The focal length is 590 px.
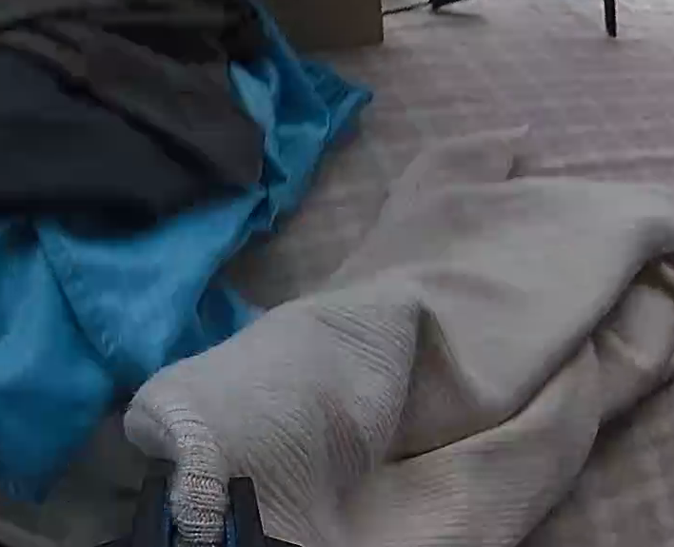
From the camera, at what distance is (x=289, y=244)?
1.253 ft

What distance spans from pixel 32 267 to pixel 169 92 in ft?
0.396

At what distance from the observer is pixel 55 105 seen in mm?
260

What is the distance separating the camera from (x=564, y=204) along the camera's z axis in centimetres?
38.0

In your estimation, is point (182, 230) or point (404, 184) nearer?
point (182, 230)

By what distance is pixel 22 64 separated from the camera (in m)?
0.264

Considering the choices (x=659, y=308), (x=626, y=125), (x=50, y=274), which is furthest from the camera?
(x=626, y=125)

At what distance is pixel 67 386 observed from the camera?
0.227 metres

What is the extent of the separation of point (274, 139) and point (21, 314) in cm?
20.6

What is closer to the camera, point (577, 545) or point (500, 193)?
point (577, 545)

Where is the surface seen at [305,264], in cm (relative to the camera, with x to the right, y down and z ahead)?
(-2.0, -0.5, 37.1)

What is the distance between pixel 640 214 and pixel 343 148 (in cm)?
22.3

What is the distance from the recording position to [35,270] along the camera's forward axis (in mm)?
240

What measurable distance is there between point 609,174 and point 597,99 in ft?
0.338

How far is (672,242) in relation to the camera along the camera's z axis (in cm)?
36.7

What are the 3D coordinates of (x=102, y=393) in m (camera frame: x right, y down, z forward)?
(-0.101, 0.052, 0.237)

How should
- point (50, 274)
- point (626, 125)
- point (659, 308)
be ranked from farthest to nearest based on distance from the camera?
point (626, 125) → point (659, 308) → point (50, 274)

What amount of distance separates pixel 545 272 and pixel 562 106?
22.5 centimetres

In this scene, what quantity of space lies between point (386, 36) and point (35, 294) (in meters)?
0.426

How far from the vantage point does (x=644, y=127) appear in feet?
1.553

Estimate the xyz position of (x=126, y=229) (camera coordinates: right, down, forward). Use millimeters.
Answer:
(-99, -22, 267)

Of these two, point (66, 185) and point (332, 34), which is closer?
point (66, 185)

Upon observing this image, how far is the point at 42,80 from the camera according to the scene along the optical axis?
10.36 inches
